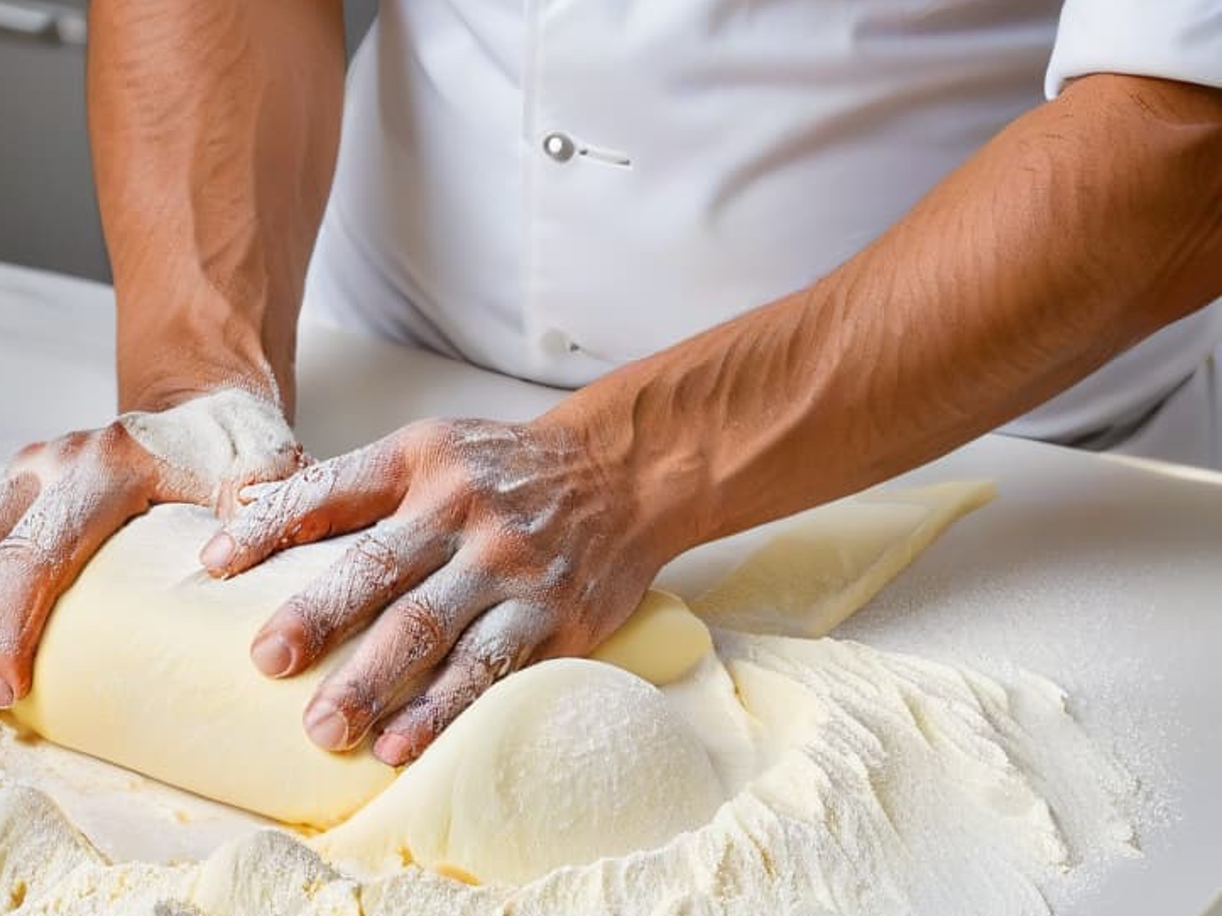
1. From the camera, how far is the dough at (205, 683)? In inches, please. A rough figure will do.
roughly 54 inches
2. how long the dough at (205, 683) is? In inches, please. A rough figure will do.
roughly 11 inches
